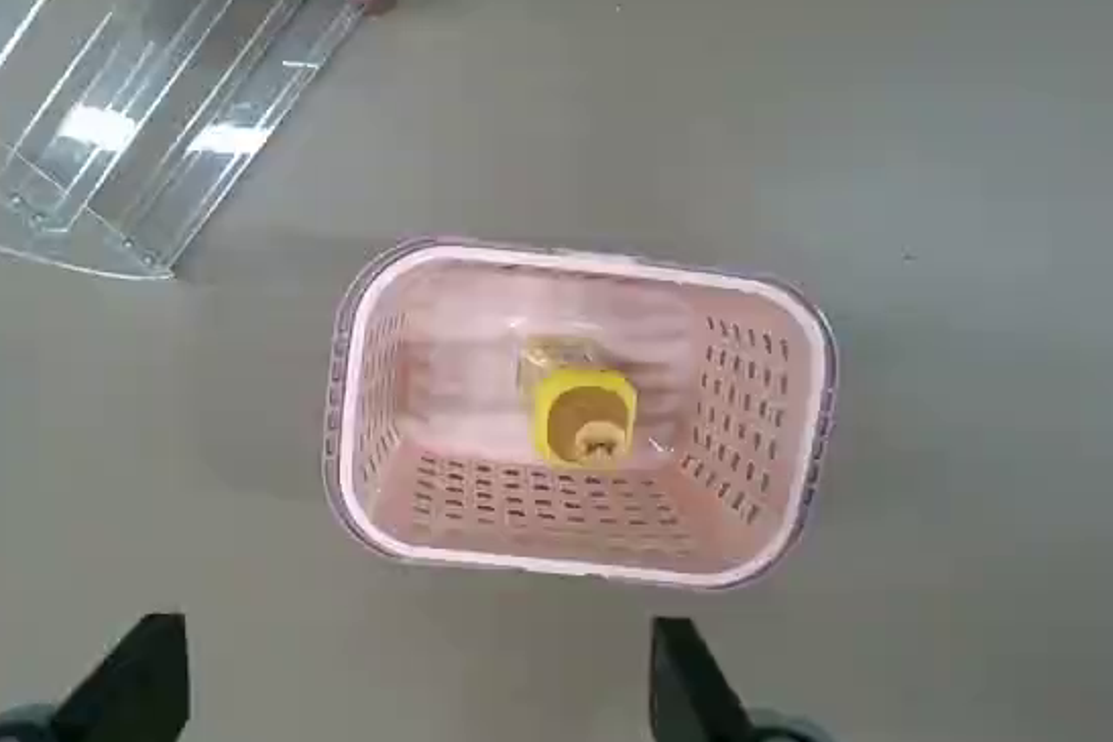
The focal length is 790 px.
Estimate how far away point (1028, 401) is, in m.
0.66
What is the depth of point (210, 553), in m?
0.67
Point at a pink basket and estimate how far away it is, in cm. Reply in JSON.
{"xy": [436, 478], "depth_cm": 59.8}
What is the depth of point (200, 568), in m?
0.67
